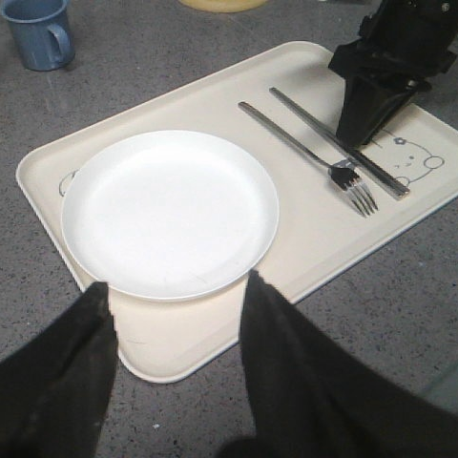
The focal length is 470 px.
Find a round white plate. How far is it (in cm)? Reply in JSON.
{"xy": [172, 210], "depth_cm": 41.2}
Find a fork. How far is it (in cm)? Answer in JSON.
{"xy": [341, 172], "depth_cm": 41.5}
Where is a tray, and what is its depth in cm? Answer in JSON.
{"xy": [172, 338], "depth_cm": 33.9}
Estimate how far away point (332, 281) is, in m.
0.365
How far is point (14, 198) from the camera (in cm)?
43.4
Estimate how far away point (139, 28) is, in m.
0.625
